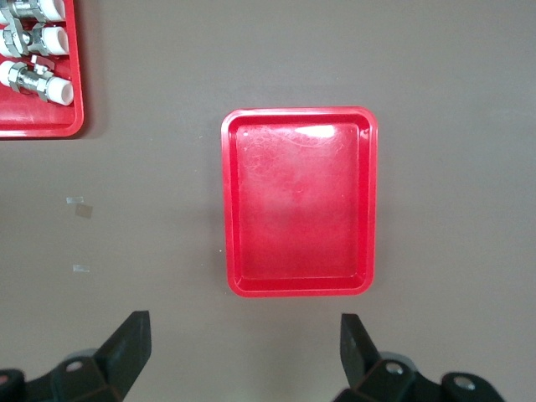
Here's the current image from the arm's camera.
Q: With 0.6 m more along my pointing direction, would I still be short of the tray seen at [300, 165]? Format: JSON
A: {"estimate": false}
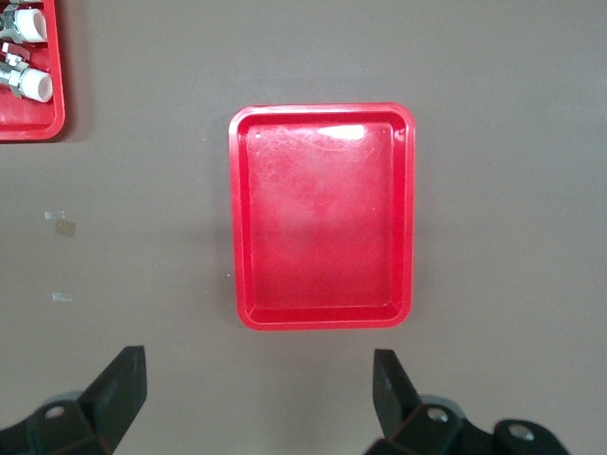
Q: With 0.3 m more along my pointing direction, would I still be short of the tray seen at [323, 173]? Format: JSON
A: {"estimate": true}
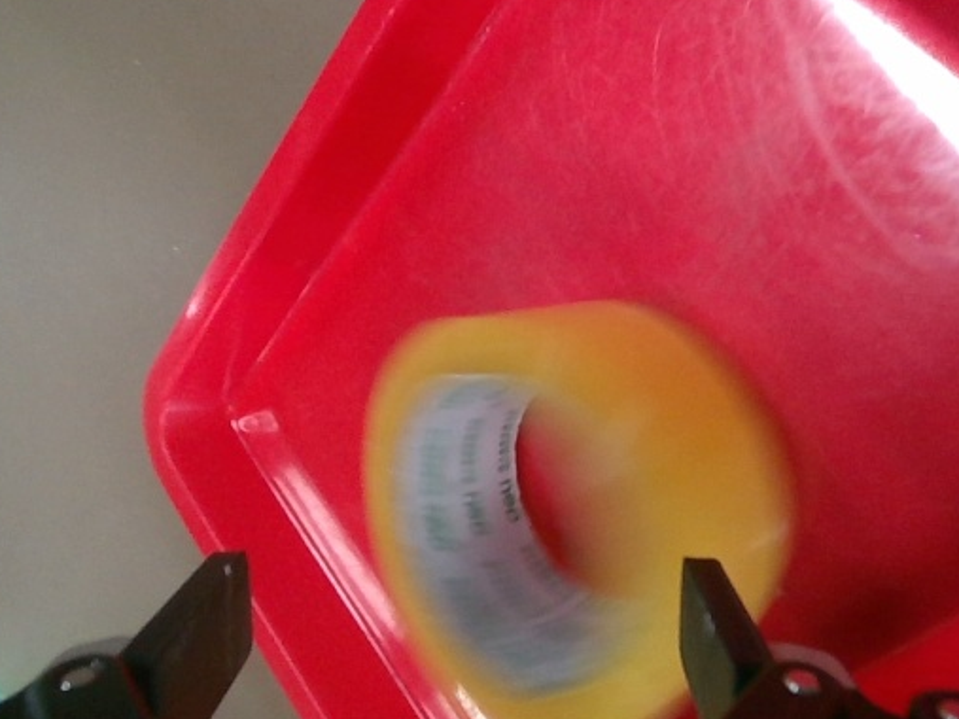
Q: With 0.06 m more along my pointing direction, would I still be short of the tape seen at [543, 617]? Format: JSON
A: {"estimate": false}
